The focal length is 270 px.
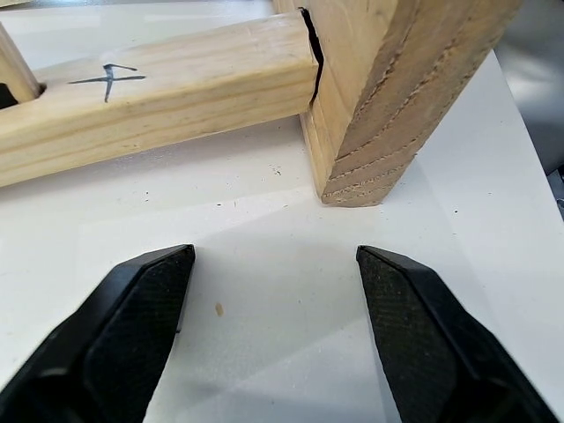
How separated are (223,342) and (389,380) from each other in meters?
0.052

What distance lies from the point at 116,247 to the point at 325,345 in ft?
0.281

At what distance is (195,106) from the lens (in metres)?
0.086

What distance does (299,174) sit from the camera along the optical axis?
116 mm

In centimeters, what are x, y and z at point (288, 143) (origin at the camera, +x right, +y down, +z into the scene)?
(0.3, -4.0, 12.1)

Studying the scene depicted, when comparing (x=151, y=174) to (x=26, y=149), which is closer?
(x=26, y=149)

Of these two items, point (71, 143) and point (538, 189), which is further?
point (538, 189)

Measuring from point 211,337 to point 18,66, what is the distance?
0.100 meters

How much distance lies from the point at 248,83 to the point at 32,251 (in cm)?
10.2

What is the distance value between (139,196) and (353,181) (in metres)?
0.086

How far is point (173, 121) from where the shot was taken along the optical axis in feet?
0.293

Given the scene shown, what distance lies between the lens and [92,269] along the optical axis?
0.100 metres

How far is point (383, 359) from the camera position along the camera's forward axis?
74 mm

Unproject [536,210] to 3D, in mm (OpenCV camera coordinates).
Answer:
(107, -9, 112)

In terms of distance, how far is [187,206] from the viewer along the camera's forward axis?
11.0 cm

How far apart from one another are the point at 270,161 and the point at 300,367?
82 mm

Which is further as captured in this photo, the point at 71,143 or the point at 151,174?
the point at 151,174

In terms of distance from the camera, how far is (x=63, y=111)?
8.0cm

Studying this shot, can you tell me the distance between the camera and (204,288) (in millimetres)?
97

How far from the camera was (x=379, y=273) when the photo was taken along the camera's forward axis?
78mm

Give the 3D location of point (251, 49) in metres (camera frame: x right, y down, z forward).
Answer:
(-0.009, -0.057, 0.084)
